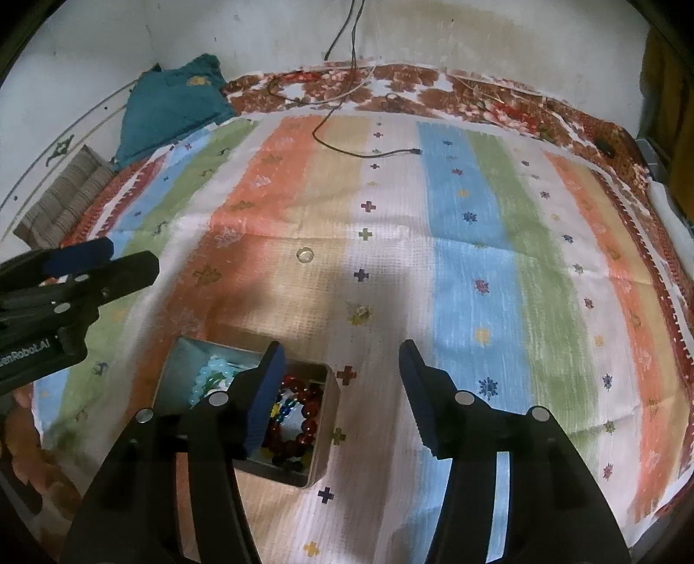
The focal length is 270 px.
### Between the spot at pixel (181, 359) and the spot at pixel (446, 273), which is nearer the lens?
The spot at pixel (181, 359)

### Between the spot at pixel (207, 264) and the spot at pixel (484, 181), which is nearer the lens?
The spot at pixel (207, 264)

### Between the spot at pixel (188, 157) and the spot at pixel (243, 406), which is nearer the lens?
The spot at pixel (243, 406)

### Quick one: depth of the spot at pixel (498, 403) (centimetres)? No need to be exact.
Approx. 20 cm

